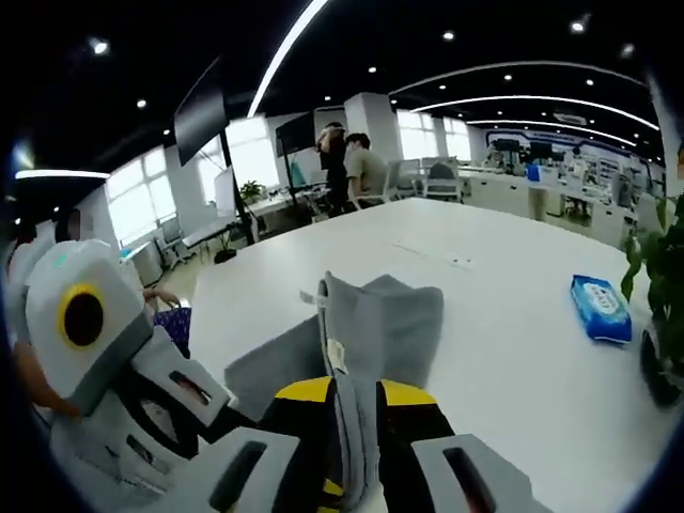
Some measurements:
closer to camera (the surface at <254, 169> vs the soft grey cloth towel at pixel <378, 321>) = soft grey cloth towel at pixel <378, 321>
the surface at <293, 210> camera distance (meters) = 2.18
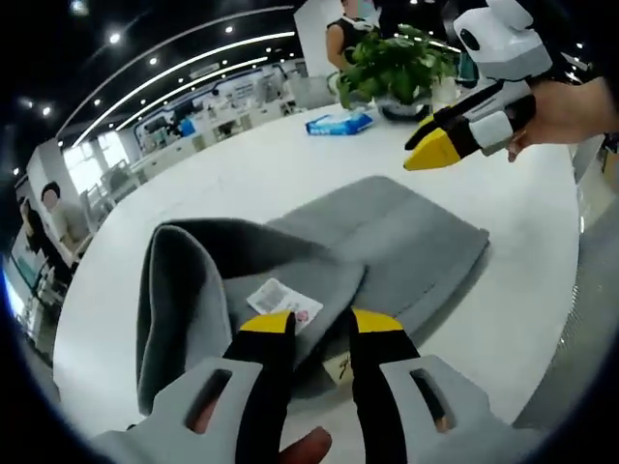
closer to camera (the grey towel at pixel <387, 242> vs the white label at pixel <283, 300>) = white label
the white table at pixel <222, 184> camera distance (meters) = 0.41
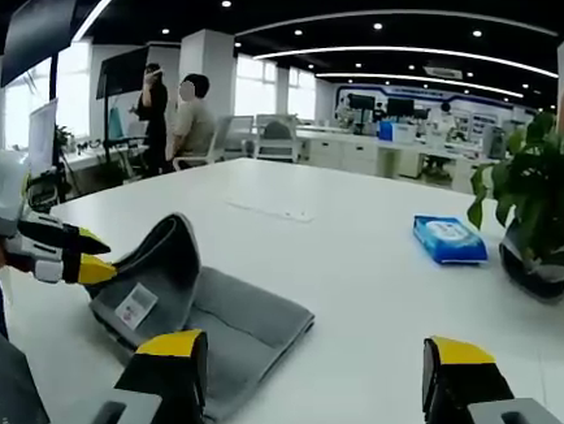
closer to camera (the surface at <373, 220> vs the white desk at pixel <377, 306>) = white desk at pixel <377, 306>
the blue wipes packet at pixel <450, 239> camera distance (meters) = 0.43
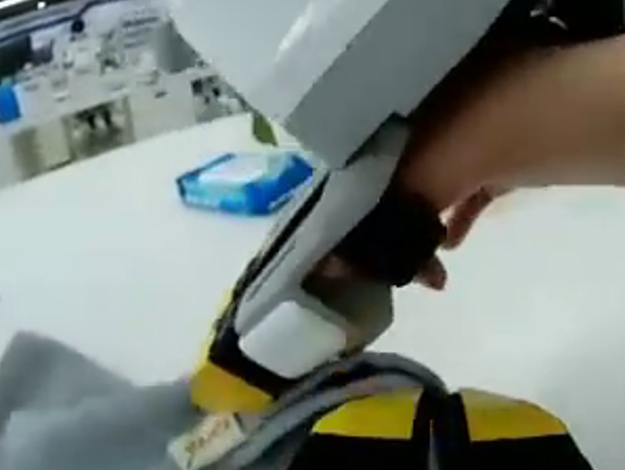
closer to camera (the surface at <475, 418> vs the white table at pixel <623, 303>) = surface at <475, 418>
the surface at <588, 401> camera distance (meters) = 0.21
